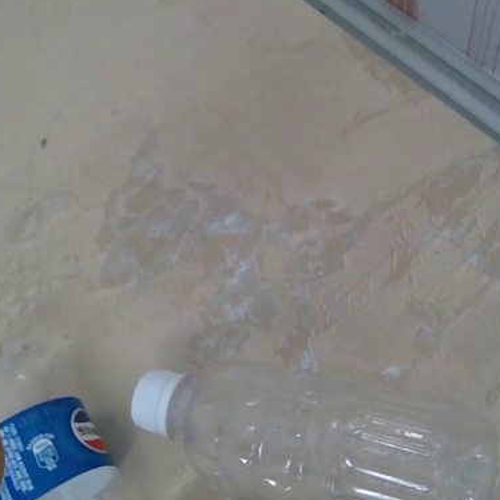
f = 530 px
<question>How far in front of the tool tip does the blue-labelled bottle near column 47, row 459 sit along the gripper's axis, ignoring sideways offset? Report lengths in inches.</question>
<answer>4.1 inches</answer>
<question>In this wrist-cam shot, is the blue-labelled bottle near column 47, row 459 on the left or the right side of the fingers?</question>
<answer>left</answer>
